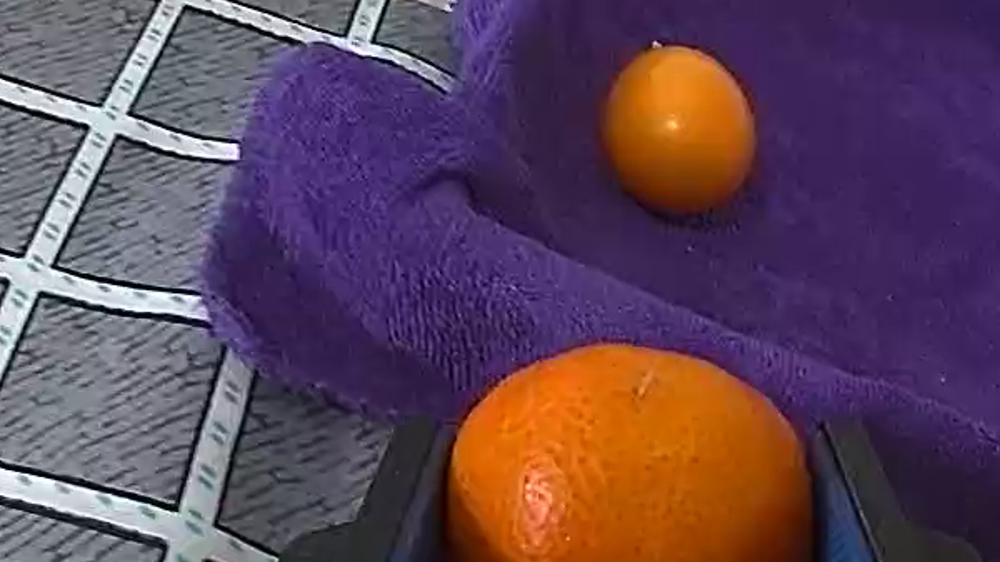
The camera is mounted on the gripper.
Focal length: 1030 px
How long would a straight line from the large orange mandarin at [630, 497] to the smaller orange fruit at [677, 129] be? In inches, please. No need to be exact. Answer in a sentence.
The large orange mandarin at [630, 497] and the smaller orange fruit at [677, 129] are 5 in apart.
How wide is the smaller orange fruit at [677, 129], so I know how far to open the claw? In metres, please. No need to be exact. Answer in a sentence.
The smaller orange fruit at [677, 129] is roughly 0.03 m across.
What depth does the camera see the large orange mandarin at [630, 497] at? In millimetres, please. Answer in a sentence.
The estimated depth of the large orange mandarin at [630, 497] from the camera is 99 mm.
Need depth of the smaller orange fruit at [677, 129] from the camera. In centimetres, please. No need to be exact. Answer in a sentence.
The smaller orange fruit at [677, 129] appears at a camera distance of 21 cm.
